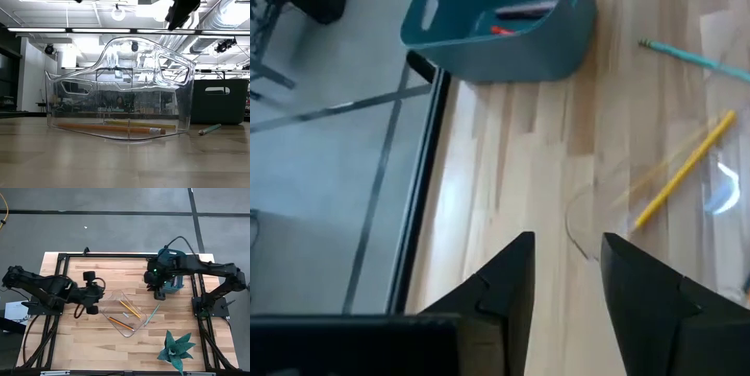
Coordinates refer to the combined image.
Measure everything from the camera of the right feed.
From the hand's current position, the teal bin at pixel column 499, row 47 is to the left.
Looking down the gripper's axis, the fingertips are behind the teal bin at pixel column 499, row 47 by 14.6 inches.
Measured in the wrist cam image, the teal bin at pixel column 499, row 47's vertical distance from the end effector's aim line is 3.2 inches up.
